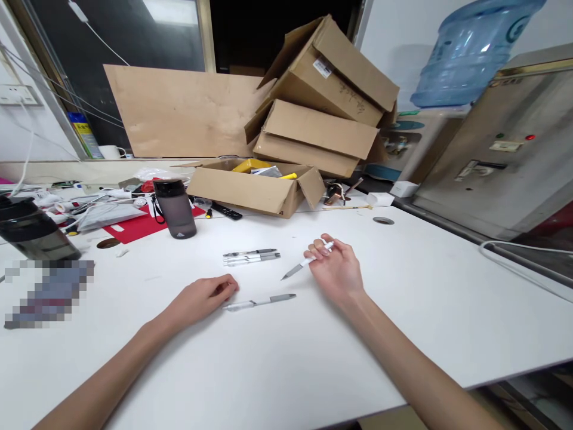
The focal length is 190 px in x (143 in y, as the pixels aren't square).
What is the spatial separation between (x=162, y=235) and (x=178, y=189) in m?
0.215

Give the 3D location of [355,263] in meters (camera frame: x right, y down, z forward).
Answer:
(0.111, 0.105, 0.330)

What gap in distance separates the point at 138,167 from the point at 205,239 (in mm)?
801

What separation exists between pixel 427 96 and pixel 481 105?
43.1 cm

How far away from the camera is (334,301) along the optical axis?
1.066ft

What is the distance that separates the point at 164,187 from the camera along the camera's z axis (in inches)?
16.01

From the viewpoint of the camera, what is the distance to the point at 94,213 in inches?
20.28

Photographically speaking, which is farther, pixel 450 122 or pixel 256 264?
pixel 450 122

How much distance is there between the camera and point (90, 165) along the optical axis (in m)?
0.860

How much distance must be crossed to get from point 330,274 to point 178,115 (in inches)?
46.27

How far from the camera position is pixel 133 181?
31.16 inches

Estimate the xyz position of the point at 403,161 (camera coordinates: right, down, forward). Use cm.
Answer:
(57.8, -35.9, 103.3)

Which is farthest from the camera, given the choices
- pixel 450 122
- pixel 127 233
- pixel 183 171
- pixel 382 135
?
pixel 382 135

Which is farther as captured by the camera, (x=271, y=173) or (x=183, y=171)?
(x=183, y=171)

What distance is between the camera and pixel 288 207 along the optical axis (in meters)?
0.653

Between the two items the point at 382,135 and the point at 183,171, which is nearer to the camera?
the point at 183,171

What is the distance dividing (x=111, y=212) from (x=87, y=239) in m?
0.122

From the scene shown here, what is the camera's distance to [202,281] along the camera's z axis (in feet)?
1.064

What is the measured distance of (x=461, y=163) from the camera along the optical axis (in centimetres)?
69.1

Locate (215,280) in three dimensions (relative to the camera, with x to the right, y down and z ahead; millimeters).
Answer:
(-132, 160, 332)

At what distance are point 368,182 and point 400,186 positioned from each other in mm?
257

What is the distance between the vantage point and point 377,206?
2.768 feet

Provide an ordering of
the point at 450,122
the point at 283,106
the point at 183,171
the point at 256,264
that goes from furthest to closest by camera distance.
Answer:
the point at 183,171 → the point at 450,122 → the point at 283,106 → the point at 256,264
